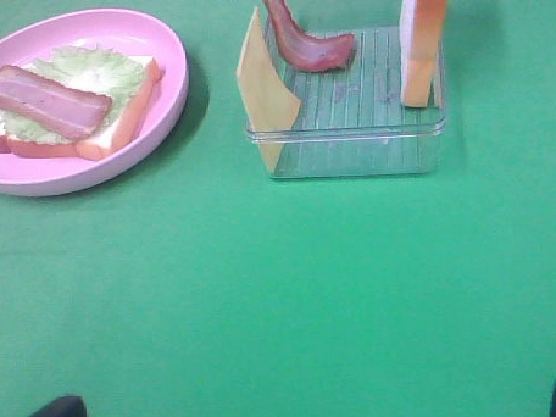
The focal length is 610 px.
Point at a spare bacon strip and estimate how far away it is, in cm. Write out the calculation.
Position in the image: (312, 46)
Endpoints: (272, 25), (348, 63)
Apparent size = sqrt((348 - 272)**2 + (63 - 25)**2) = 85 px
True size ~ 6.9 cm
Depth = focal length * true size / apparent size = 610 * 6.9 / 85 = 49.5 cm
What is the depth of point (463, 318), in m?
0.365
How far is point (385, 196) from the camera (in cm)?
42.6
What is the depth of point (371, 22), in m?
0.539
